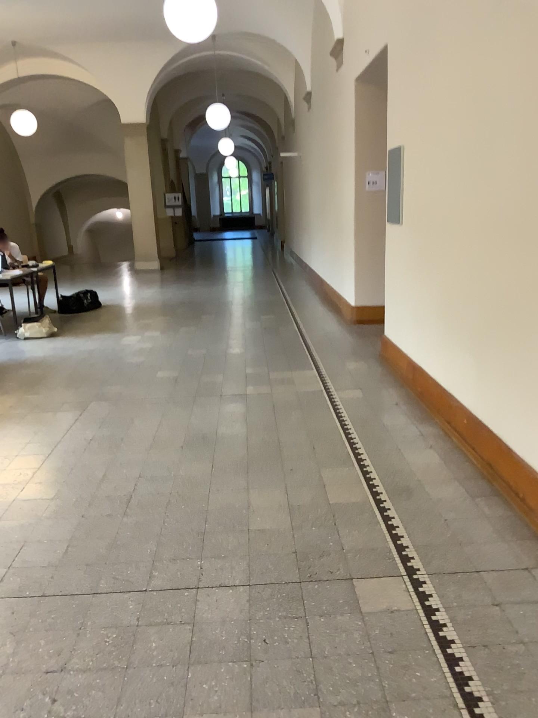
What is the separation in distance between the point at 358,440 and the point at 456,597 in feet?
5.07

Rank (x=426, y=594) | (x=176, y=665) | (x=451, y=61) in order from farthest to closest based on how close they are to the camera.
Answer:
(x=451, y=61) → (x=426, y=594) → (x=176, y=665)

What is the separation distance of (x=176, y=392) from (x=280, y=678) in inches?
120

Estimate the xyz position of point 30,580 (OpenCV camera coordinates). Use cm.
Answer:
(-95, 92, 240)

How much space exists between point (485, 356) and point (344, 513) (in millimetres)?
1164

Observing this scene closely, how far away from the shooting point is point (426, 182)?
4.08 m

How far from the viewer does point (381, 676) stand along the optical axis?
1.86 m

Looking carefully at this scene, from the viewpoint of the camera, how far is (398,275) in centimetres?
499

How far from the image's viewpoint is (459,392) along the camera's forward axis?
3666 millimetres

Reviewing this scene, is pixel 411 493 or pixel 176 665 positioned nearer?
pixel 176 665

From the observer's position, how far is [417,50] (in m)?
4.11

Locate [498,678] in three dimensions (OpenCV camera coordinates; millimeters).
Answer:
(710, 1006, 1834)

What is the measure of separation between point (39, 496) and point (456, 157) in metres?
2.97

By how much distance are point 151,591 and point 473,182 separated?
258 cm

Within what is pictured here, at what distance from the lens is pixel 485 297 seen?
3178 mm

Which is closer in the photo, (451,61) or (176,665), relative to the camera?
(176,665)

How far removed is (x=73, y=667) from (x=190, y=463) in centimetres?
158

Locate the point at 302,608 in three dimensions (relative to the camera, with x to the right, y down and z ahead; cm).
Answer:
(13, 94, 217)

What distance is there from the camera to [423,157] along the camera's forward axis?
410 cm

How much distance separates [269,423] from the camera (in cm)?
404

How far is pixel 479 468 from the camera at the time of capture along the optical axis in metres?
3.20

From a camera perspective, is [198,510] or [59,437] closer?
[198,510]

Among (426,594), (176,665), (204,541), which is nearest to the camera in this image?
(176,665)
